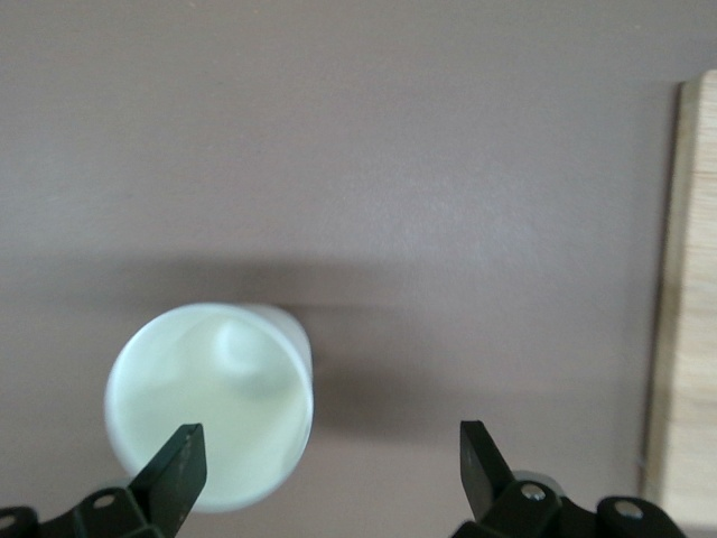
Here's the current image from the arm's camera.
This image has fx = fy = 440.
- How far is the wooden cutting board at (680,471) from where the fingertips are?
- 0.195 metres
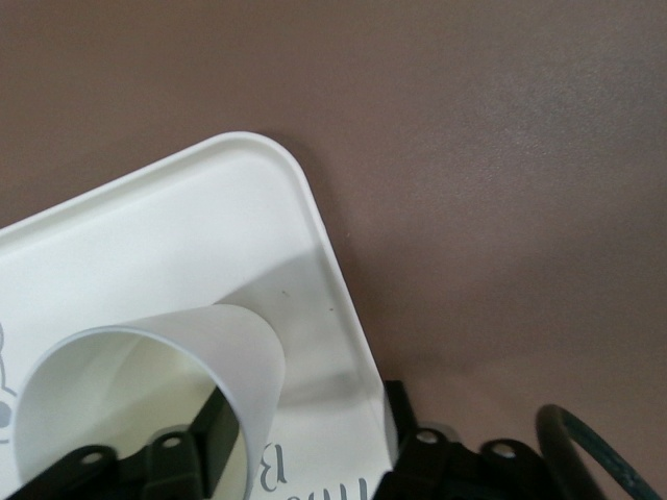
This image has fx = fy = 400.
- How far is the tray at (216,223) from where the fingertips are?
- 0.093 metres
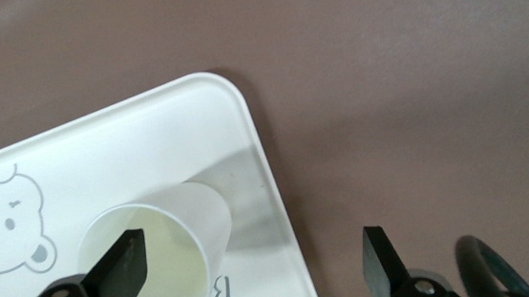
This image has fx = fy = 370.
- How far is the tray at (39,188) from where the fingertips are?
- 0.220 metres
